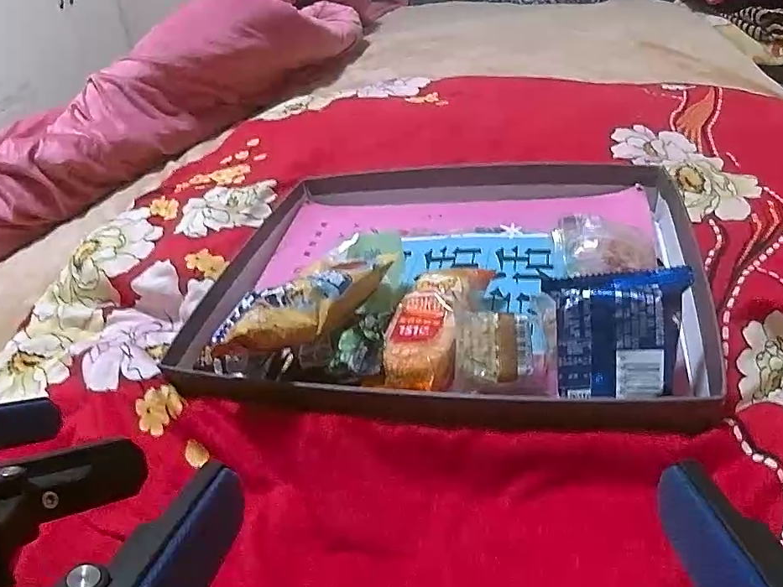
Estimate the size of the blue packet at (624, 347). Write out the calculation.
True size: about 5.5 cm
Opposite edges: (617, 273), (629, 398)
Apparent size = sqrt((629 - 617)^2 + (398 - 273)^2) = 126 px
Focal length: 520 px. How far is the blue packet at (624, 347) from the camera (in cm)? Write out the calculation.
Depth = focal length * true size / apparent size = 520 * 5.5 / 126 = 22.7 cm
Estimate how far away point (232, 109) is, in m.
0.788
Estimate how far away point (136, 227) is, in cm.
43.4
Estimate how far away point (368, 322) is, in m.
0.273
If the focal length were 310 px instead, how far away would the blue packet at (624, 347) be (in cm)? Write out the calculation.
Depth = focal length * true size / apparent size = 310 * 5.5 / 126 = 13.5 cm
